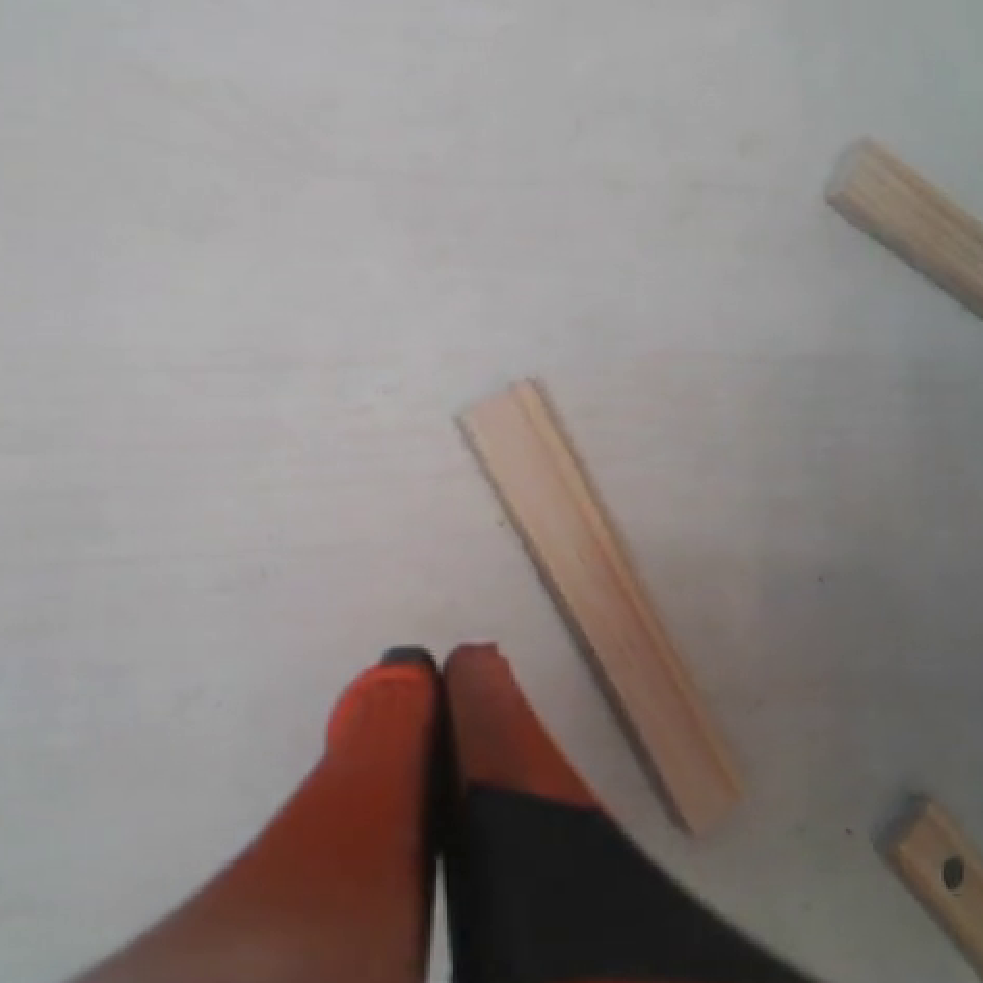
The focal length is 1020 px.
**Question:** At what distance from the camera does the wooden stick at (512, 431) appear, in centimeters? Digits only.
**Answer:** 22.5

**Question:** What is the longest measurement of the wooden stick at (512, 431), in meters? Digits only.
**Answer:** 0.108

